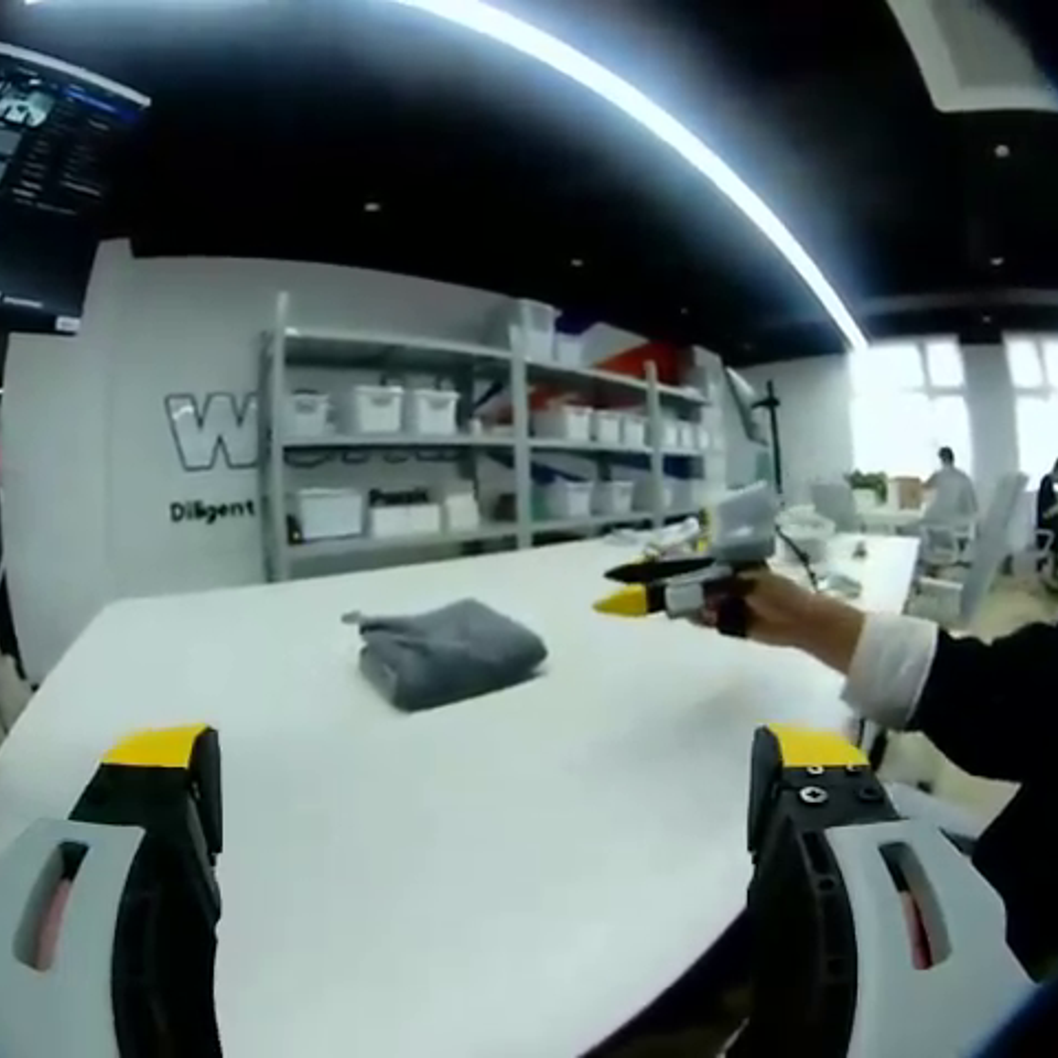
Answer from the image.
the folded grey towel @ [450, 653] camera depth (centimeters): 50
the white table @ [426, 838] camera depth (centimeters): 27
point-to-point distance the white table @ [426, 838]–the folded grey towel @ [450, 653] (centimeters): 25
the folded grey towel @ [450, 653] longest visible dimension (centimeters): 23
